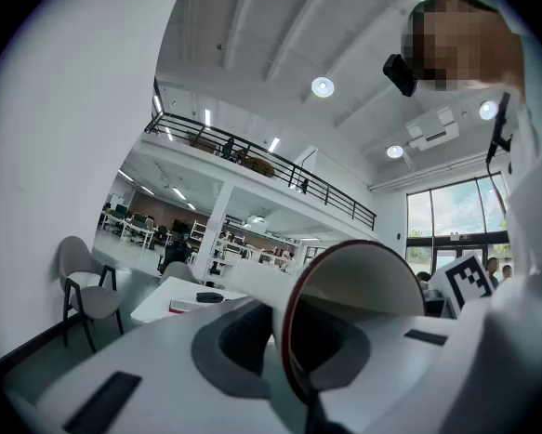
Q1. depth check: the surface at <177, 205> beyond the surface at <389, 212>? Answer yes or no.
A1. yes

Q2. Find the distance between the surface at <192, 128> and the camera. Measure in m. Just the number.
A2. 3.08

Q3. For the surface at <293, 229> and the surface at <389, 222>, whose distance to the camera is larger?
A3. surface at <293, 229>

Q4. For this image, determine the depth of the surface at <292, 195>. Measure in m. Just the number.
A4. 3.33

Q5. Depth of the surface at <298, 130> from the viewer in m? Just the number.
A5. 4.14

